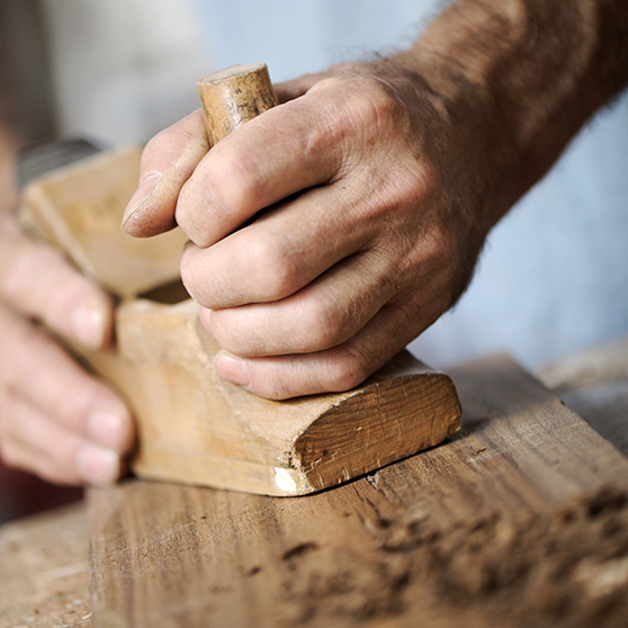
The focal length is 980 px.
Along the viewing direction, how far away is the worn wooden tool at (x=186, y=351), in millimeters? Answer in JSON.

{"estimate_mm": 380}

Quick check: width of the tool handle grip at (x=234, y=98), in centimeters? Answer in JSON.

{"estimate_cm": 2.7}

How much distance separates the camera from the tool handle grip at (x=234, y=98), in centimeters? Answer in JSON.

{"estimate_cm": 33.2}

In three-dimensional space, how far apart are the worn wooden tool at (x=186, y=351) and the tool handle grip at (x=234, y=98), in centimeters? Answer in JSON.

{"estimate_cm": 10.3}

